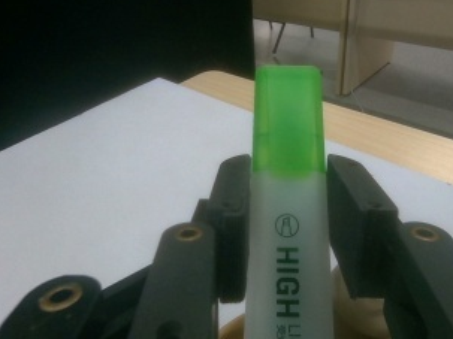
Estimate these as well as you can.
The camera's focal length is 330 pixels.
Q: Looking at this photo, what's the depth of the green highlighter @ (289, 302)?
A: 7.4 cm
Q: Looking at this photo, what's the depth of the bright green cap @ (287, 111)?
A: 9.4 cm
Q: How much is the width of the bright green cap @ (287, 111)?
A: 1.9 cm
